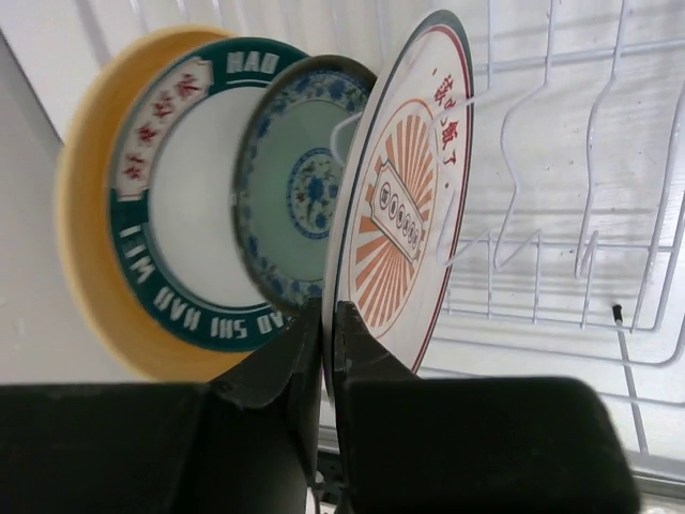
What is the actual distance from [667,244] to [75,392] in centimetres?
31.8

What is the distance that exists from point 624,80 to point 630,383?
0.724 feet

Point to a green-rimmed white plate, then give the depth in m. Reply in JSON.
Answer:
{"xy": [182, 214], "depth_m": 0.218}

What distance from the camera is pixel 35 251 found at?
479 millimetres

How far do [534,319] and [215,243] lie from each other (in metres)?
0.238

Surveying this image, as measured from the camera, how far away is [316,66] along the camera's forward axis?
214mm

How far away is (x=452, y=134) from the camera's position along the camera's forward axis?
0.224 m

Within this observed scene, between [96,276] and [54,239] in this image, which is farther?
[54,239]

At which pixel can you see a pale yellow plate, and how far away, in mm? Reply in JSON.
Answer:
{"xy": [88, 241], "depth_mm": 170}

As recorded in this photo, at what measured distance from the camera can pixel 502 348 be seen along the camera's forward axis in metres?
0.341

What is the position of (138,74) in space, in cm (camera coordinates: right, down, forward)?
(-8.9, -8.1, 17.8)

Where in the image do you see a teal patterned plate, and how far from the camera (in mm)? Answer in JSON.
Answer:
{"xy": [294, 193], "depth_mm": 234}

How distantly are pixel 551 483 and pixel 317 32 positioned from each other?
0.992 ft

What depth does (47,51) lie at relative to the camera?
14.73 inches

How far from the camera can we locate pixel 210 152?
22.1cm

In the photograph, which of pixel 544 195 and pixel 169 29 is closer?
pixel 169 29

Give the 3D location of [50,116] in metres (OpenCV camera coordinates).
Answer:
(-0.295, -0.147, 0.414)

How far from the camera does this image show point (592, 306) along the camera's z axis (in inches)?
11.71

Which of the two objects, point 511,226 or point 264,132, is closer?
point 264,132

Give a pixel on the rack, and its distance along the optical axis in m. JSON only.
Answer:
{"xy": [557, 214], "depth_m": 0.276}

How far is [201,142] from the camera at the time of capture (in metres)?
0.217
